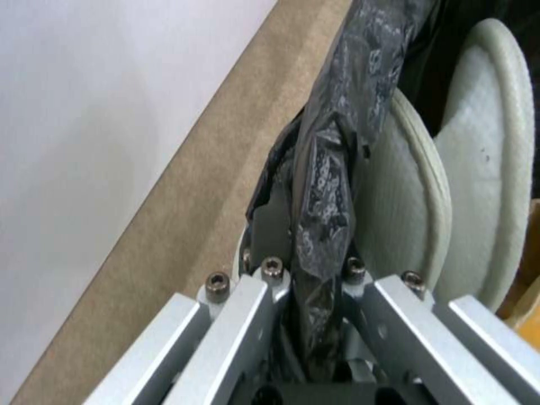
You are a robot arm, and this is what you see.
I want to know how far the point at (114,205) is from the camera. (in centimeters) Roughly 47.0 cm
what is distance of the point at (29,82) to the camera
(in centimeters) Roughly 26.1 cm
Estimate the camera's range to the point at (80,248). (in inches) Roughly 16.8 in
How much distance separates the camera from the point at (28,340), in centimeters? Roughly 39.4 cm
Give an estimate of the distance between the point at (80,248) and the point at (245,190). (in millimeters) Roughly 320 mm
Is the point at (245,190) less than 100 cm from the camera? Yes
